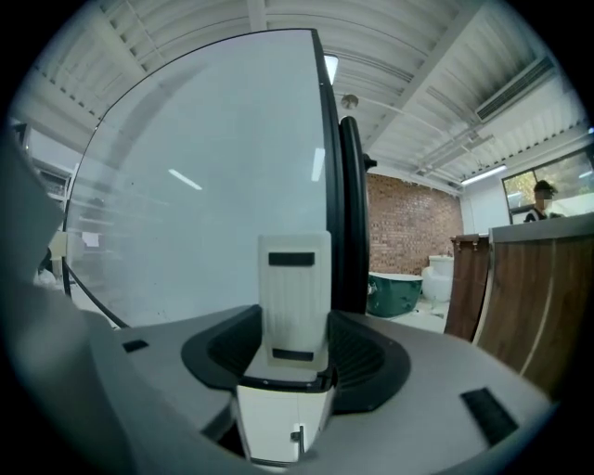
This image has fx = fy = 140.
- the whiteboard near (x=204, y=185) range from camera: 15.1 centimeters
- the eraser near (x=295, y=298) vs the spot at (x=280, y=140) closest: The eraser near (x=295, y=298)
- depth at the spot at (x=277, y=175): 14.7 centimeters
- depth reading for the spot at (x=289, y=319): 8.9 centimeters
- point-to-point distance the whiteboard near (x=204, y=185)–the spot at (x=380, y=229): 282.9 centimeters
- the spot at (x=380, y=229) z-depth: 240.9 centimeters
